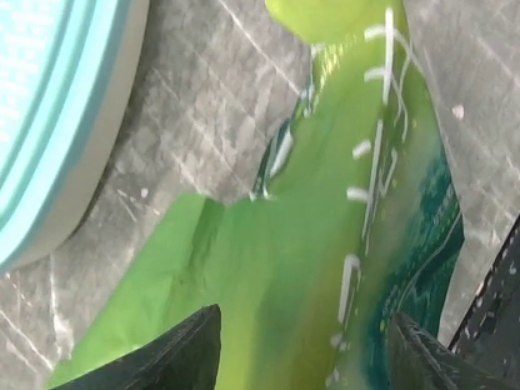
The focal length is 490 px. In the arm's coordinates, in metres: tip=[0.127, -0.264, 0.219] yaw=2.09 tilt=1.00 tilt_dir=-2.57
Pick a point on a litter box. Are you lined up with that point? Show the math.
Litter box: at (18, 151)
Where the gripper would land if it went straight down: (309, 319)
Error right in the image ≈ -0.180 m
Error up in the image ≈ 0.092 m
Image right, in the arm's axes = (cos(yaw), sin(yaw)) = (cos(2.09), sin(2.09)) = (-0.496, 0.868)
Image up, in the arm's axes = (-sin(yaw), cos(yaw)) = (-0.868, -0.496)
Move = error right · image right + error up · image up = -0.180 · (-0.496, 0.868) + 0.092 · (-0.868, -0.496) = (0.009, -0.202) m
New position = tip + move = (0.127, -0.264) + (0.009, -0.202) = (0.136, -0.466) m
Distance to move = √(0.009² + (-0.202)²) = 0.202 m
Lined up (within 0.02 m)? 0.202 ≥ 0.02, so no
